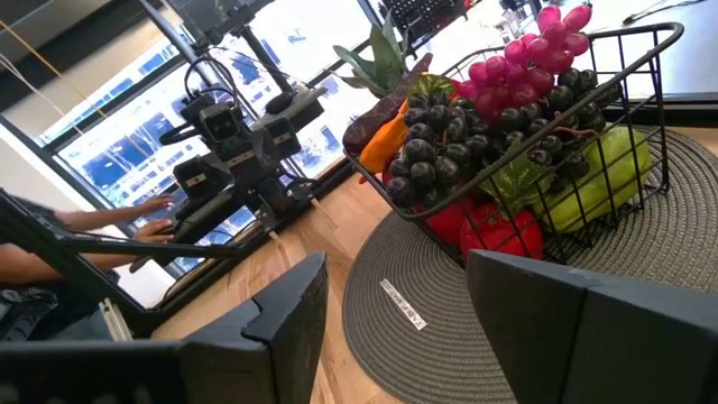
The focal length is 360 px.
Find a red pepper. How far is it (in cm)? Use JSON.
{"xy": [497, 231], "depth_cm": 28.0}
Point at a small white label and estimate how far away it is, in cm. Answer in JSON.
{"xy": [389, 290], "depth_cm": 39.5}
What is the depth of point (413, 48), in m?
2.364
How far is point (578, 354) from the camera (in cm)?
6.0
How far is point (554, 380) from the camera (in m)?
0.067
